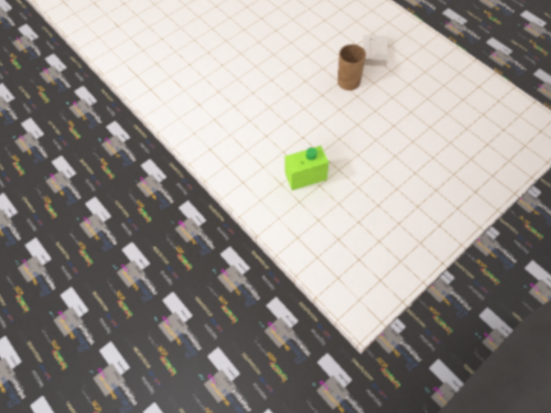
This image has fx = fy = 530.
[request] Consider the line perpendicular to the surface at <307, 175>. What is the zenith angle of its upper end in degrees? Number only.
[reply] 89
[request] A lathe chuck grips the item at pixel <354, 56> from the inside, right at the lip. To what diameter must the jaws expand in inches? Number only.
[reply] 2.0
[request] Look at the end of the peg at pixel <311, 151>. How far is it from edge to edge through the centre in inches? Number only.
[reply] 0.8
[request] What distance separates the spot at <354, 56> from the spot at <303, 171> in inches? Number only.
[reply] 11.9
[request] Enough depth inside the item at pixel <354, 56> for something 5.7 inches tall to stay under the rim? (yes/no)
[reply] No.
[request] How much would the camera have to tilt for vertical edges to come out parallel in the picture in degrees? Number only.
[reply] 62
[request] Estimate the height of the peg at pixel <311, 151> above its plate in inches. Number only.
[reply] 0.6
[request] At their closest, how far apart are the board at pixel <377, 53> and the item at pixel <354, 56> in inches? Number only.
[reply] 1.2
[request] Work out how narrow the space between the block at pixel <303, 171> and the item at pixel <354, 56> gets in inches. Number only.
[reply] 7.5
